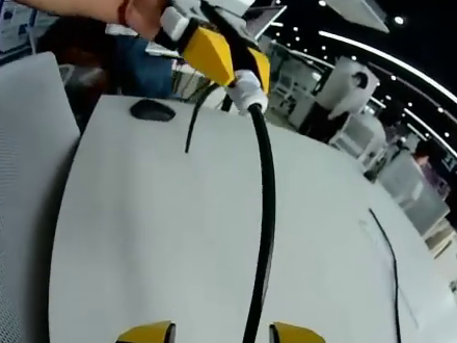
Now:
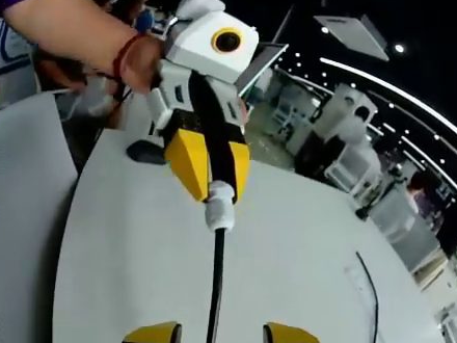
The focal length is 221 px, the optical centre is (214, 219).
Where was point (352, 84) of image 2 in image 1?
[353, 57]
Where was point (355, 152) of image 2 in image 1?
[359, 121]
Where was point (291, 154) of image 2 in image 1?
[294, 126]
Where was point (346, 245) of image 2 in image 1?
[357, 204]
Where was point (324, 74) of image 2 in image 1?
[324, 47]
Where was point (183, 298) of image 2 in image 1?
[196, 242]
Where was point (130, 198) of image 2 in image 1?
[135, 149]
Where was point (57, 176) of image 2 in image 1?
[57, 134]
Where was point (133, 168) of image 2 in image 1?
[138, 127]
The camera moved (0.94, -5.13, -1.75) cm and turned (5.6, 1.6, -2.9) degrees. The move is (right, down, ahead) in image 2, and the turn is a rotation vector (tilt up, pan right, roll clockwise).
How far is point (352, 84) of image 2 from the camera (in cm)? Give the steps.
Same point in image 1: (353, 57)
Lens distortion: too large to triangulate
Depth ≈ 348.1 cm
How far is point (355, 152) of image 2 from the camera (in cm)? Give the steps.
Same point in image 1: (359, 121)
Lens distortion: too large to triangulate
Depth ≈ 228.2 cm
